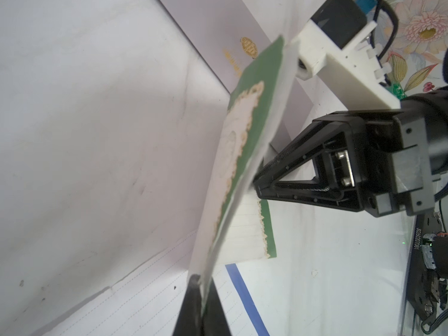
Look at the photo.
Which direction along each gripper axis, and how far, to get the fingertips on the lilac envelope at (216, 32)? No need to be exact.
1 in to the right; 5 in up; 7 in forward.
